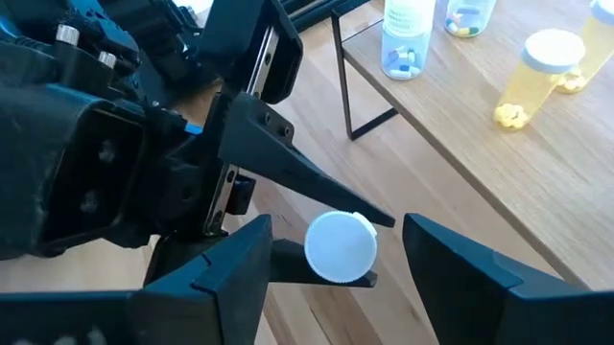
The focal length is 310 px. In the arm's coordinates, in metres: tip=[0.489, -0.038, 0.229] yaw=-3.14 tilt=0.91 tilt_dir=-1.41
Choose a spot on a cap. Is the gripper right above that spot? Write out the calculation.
Cap: pixel (341, 247)
Spot straight below the gripper: (344, 228)
Gap right in the picture ≈ -0.002 m
Gap up in the picture ≈ -0.006 m
Picture right, in the arm's axes = (cos(yaw), sin(yaw)) = (cos(-3.14), sin(-3.14)) = (-1.000, -0.002)
Picture up, in the arm's axes = (-sin(yaw), cos(yaw)) = (0.002, -1.000)
Move = gap right × picture right + gap up × picture up = -0.002 × (-1.000, -0.002) + (-0.006) × (0.002, -1.000) = (0.002, 0.006) m
Goal = tip + move = (0.489, -0.038) + (0.002, 0.006) = (0.491, -0.032) m
Length of the move = √(0.002² + 0.006²) = 0.006 m
Lined up (within 0.02 m)? 0.006 < 0.02, so yes
